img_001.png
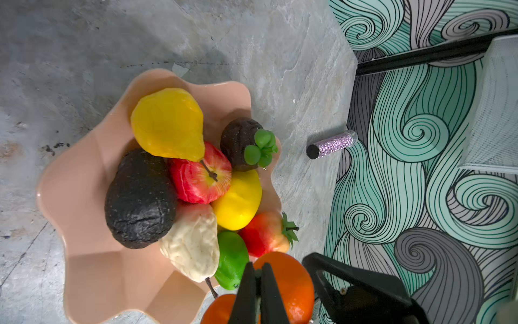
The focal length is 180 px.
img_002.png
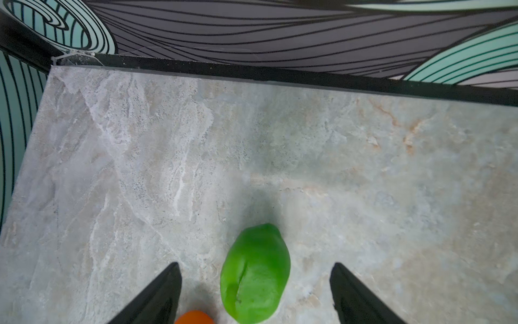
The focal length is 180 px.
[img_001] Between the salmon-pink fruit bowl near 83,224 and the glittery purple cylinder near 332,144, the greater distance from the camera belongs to the glittery purple cylinder.
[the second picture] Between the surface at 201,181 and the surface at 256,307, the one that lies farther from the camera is the surface at 201,181.
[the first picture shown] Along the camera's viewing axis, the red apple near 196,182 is seven inches out.
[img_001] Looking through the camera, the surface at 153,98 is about five inches away.
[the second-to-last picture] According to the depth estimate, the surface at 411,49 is twenty-two inches from the camera.
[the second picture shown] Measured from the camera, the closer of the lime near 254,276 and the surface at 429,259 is the lime near 254,276.
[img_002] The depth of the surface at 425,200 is six inches.
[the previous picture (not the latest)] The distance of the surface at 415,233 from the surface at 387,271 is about five inches.
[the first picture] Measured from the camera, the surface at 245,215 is nine inches away.
